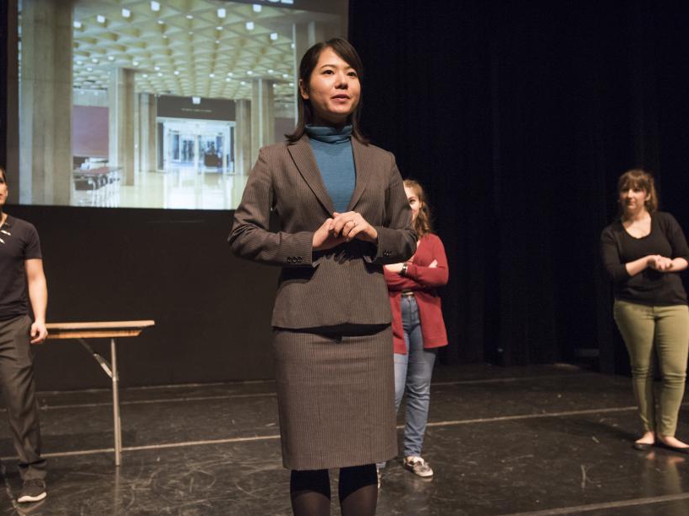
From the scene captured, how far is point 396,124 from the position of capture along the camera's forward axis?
624 cm

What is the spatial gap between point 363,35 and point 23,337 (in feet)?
13.8

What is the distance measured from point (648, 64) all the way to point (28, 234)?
5185 millimetres

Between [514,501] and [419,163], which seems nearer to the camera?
[514,501]

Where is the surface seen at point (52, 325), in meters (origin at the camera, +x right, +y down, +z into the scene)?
(-1.43, 0.33, 3.27)

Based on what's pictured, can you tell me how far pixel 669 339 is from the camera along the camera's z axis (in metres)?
3.39

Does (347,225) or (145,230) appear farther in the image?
(145,230)

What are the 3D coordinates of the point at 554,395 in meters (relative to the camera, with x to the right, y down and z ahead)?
(1.57, 1.03, 5.07)

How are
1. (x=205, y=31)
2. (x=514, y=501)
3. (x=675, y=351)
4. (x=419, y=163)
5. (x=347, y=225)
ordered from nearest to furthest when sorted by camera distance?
(x=347, y=225)
(x=514, y=501)
(x=675, y=351)
(x=205, y=31)
(x=419, y=163)

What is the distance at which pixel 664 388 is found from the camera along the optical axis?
347 cm

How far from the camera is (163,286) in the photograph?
18.0ft

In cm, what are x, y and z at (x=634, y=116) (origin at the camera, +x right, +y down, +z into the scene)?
(252, -124, 588)

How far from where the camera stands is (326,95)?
1.50 metres

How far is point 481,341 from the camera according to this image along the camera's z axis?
21.6 feet

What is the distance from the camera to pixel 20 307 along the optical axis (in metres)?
2.94

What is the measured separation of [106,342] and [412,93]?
3.49 m

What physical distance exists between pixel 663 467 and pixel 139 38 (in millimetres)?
4545

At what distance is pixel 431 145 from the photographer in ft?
20.9

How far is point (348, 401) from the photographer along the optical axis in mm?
1495

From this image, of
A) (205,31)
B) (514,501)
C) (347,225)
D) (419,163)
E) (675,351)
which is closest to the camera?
(347,225)

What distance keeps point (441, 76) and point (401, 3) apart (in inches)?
29.9

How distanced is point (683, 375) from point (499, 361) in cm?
318

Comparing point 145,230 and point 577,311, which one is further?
point 577,311
